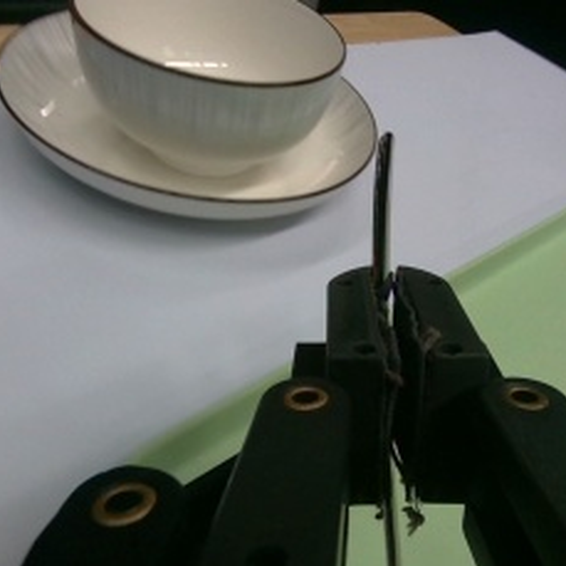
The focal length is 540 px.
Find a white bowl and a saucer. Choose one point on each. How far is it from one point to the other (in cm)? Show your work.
White bowl: at (201, 50), depth ≈ 27.0 cm
Saucer: at (40, 82), depth ≈ 25.1 cm
Difference across the image ≈ 7.5 cm
Depth difference = 27.0 - 25.1 = 1.9 cm
Distance = √(difference across the image² + depth difference²) = √(7.5² + 1.9²) = 7.7 cm
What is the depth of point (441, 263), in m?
0.276
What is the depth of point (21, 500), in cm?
14.8
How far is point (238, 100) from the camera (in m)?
0.199
